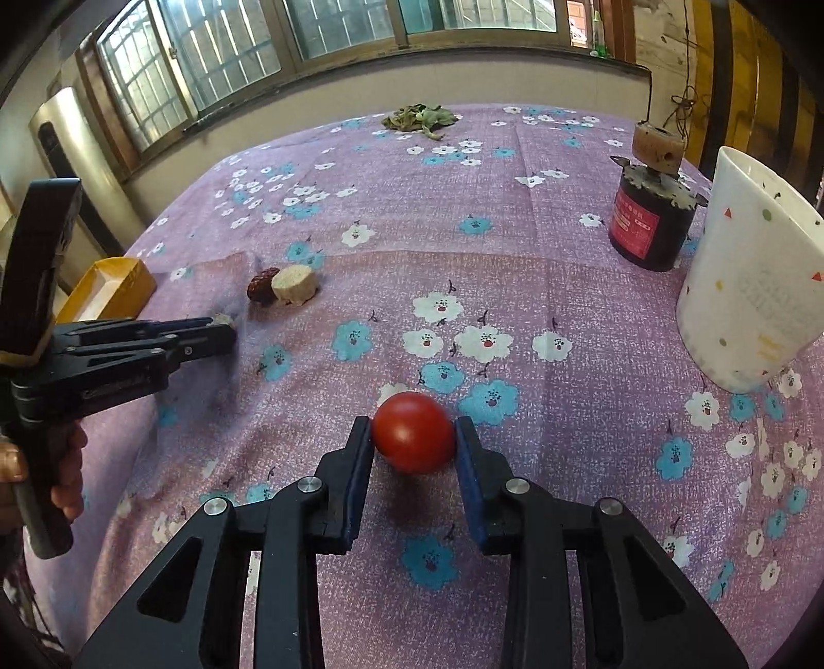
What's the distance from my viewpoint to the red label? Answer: In this image, the depth of the red label is roughly 13.8 centimetres.
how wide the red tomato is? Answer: The red tomato has a width of 3.2 centimetres.
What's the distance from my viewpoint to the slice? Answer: The depth of the slice is 18.0 centimetres.
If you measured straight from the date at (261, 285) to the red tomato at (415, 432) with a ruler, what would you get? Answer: The Euclidean distance from the date to the red tomato measures 14.8 centimetres.
